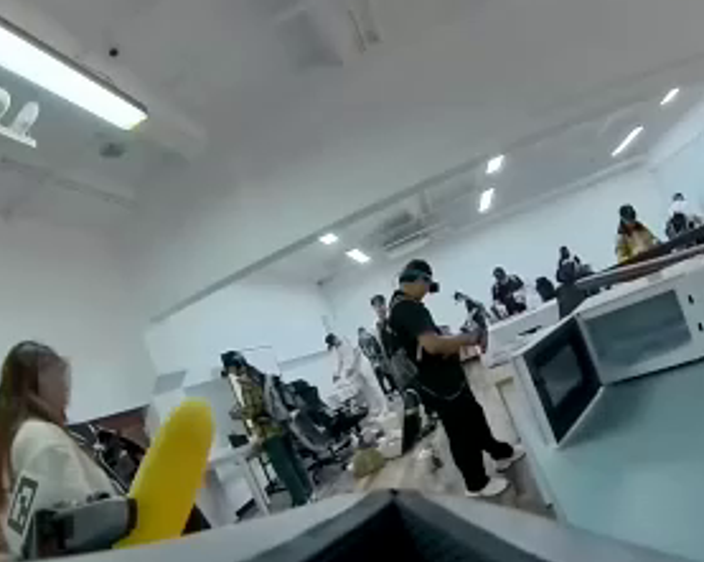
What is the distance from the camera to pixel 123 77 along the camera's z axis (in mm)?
2139

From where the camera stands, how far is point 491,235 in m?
5.36

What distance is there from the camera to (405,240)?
5.29 meters

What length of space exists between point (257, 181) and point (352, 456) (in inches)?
115.44

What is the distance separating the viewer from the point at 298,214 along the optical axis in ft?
9.44

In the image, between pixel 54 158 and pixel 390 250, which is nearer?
pixel 54 158

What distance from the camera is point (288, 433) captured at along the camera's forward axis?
312.3 centimetres

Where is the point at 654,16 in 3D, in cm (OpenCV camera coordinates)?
(245.6, -227.9, 227.6)

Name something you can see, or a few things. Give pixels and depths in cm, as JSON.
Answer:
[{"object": "microwave", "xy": [636, 344], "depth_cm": 91.3}, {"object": "corn", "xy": [171, 474], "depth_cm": 24.6}]

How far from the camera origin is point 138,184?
10.586 ft

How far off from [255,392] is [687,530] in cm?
309.7

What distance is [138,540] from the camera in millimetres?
229

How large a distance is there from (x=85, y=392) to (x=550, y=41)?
437.3 cm

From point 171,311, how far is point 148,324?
0.966ft

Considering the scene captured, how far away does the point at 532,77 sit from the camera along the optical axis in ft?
8.19

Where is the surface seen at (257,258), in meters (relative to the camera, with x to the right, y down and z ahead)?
(-0.722, -0.175, 2.938)

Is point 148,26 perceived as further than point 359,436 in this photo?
No
